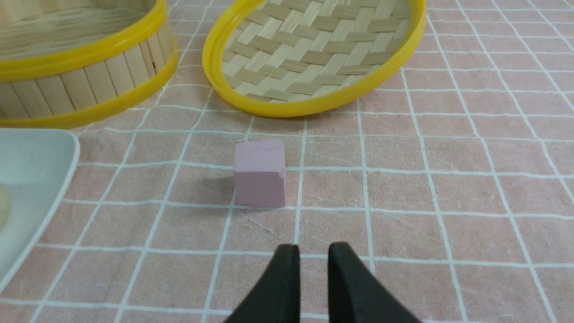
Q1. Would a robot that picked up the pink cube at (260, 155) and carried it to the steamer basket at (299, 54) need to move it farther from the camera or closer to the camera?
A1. Farther.

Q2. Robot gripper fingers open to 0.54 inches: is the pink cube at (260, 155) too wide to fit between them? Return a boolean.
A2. True

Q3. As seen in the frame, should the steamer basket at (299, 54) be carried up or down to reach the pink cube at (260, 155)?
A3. Down.

